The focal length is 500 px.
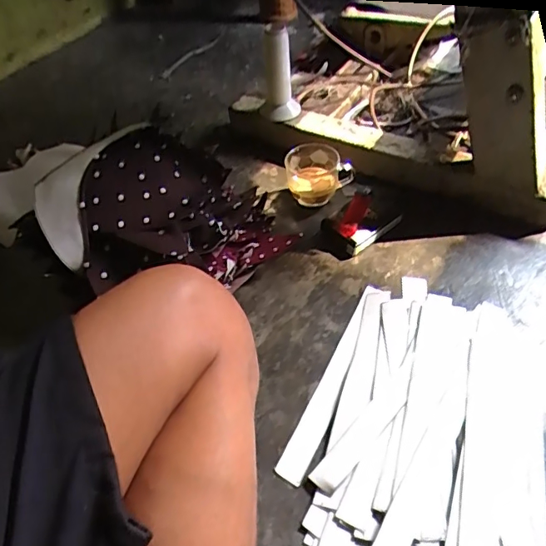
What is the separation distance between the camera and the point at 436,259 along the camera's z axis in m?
0.625

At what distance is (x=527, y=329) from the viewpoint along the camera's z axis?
548mm

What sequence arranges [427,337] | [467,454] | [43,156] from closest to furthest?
[467,454] < [427,337] < [43,156]

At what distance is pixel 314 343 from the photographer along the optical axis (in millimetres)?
551

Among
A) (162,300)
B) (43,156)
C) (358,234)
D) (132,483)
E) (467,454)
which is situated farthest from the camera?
(43,156)

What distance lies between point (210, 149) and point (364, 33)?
19.03 inches

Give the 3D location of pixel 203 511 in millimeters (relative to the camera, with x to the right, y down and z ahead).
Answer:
(-46, 156, 330)

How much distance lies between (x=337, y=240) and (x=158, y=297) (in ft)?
0.989

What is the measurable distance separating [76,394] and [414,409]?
298 millimetres

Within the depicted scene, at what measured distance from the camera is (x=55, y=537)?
11.75 inches

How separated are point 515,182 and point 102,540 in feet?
1.906

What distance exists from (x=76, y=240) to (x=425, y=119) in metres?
0.586

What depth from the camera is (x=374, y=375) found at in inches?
19.53

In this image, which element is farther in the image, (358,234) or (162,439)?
(358,234)

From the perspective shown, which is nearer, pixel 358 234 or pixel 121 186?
pixel 121 186

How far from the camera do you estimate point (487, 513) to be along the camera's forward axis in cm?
41.6

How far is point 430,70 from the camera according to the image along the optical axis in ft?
3.040

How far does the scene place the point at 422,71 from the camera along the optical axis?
92.9cm

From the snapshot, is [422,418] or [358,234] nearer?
[422,418]

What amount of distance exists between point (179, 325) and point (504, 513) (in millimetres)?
309

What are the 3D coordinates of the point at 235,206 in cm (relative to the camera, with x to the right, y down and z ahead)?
(-4.1, -7.4, 56.1)

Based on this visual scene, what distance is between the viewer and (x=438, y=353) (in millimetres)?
510

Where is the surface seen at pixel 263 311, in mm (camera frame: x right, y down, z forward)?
(-11, 45, 588)
